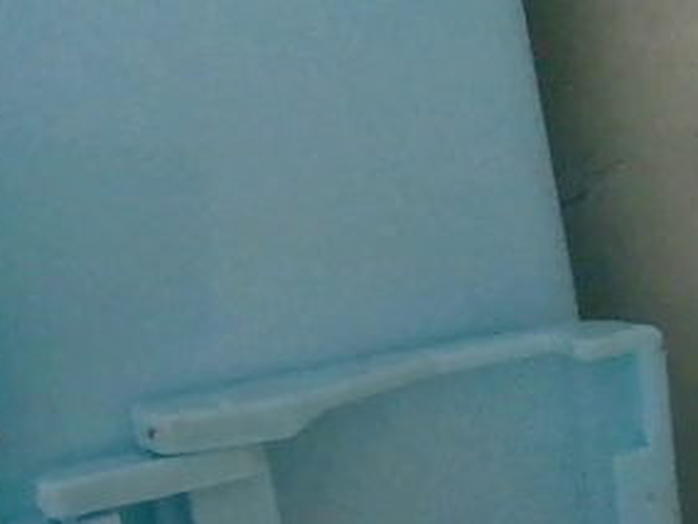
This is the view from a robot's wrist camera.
what is distance of the spot at (x=296, y=323) to the camera
0.091 meters
Please compute the straight-line distance between the spot at (x=502, y=409) and the spot at (x=659, y=296).
0.035 meters
Please compute the straight-line distance between the spot at (x=433, y=8) and the spot at (x=401, y=522).
0.049 meters
what depth is the spot at (x=433, y=8) at
0.096 meters
depth of the spot at (x=659, y=296)
0.120 meters
What's the 3D distance the spot at (x=232, y=65) to the spot at (x=296, y=323)?
0.025 meters
